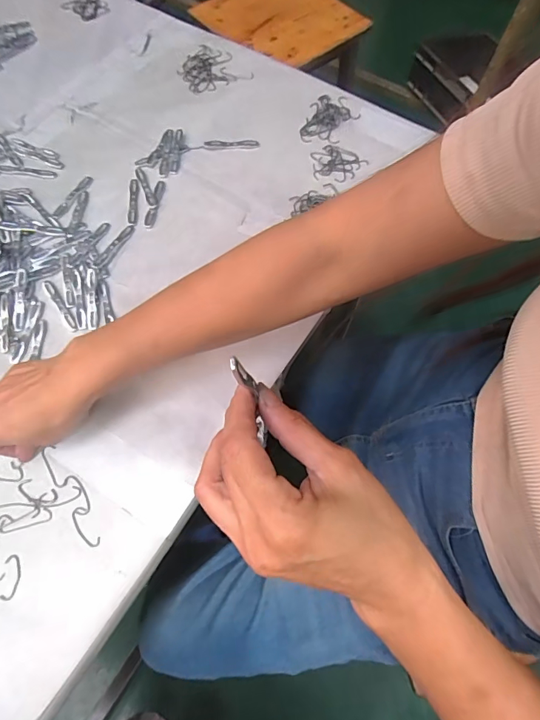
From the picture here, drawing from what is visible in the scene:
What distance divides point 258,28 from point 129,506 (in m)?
1.01

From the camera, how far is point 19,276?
43.6 cm

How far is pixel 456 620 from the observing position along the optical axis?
19.7cm

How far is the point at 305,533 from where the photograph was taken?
0.569 feet

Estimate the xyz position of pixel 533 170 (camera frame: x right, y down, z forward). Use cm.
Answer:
(12.6, -9.0, 19.9)

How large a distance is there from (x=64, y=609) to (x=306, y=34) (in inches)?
42.76

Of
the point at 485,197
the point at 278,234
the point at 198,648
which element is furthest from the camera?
the point at 198,648

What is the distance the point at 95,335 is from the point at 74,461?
13.0 centimetres

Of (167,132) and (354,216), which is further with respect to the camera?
(167,132)

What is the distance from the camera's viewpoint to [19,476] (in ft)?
1.21

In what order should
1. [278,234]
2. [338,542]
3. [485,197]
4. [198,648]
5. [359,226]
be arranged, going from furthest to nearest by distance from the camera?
[198,648] → [278,234] → [359,226] → [485,197] → [338,542]

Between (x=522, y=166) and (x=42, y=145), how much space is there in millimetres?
541

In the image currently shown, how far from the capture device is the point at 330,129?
546 millimetres

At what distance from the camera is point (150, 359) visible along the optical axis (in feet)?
1.03

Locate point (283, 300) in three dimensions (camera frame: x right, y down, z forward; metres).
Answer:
(0.010, -0.044, 0.306)

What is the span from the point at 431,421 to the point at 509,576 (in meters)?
0.13

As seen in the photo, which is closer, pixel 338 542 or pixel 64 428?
pixel 338 542

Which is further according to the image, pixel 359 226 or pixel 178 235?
pixel 178 235

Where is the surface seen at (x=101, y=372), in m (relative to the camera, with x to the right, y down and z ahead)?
(-0.126, 0.009, 0.310)

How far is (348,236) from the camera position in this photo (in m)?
0.27

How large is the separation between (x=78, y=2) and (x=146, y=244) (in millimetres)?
475

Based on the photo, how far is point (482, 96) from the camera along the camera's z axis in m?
0.96

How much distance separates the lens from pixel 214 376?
1.340ft
